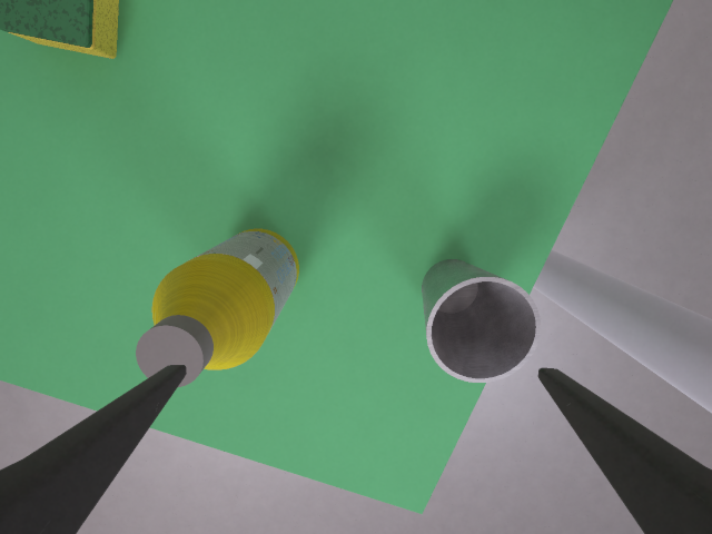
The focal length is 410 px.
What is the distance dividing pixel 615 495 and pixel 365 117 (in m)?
1.593

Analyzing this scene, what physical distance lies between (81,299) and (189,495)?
51.13 inches

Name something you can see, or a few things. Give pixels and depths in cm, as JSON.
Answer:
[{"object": "cup", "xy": [477, 322], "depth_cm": 32.0}, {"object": "bottle", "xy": [219, 305], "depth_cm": 20.7}]

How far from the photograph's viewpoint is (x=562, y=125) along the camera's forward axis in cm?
31.4

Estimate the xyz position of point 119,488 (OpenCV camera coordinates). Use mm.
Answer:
(-788, 740, 1371)

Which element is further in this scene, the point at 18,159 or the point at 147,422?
the point at 18,159

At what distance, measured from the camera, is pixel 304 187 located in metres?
0.327

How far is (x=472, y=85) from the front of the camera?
308 mm

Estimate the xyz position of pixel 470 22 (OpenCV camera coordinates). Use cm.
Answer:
(8.3, -17.7, 29.8)

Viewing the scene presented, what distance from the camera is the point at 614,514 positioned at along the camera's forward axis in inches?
53.86

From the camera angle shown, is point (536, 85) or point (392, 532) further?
point (392, 532)

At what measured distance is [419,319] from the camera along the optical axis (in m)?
0.353

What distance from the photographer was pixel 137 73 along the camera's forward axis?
30.9 centimetres

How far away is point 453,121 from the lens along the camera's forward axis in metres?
0.314

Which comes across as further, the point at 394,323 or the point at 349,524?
the point at 349,524

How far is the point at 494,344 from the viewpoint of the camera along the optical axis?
0.287 meters

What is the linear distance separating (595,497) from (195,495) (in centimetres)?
132.6

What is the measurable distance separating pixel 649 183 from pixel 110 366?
1296 millimetres
